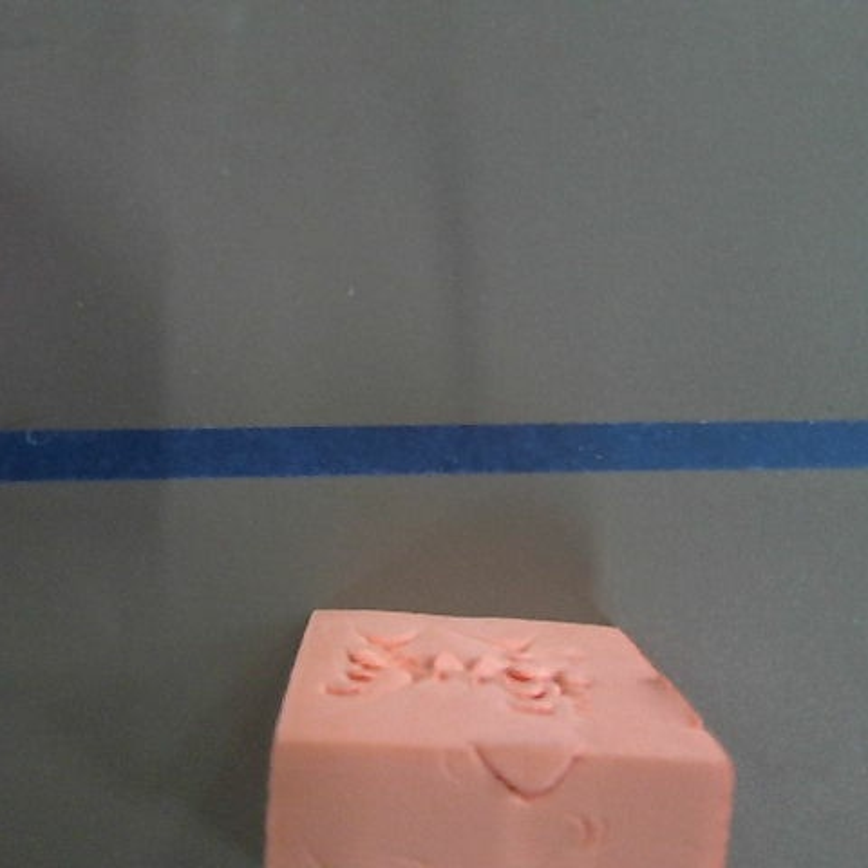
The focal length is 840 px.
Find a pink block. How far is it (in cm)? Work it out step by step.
Location: (445, 742)
Opposite edges: (275, 739), (713, 739)
Apparent span = 713 − 275 = 438 px
True span ≈ 6.1 cm
Distance from the camera = focal length × true span ÷ apparent span = 840 × 6.1 ÷ 438 = 11.7 cm
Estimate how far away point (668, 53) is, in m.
0.163
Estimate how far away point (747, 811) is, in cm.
17.9
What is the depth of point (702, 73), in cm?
16.4
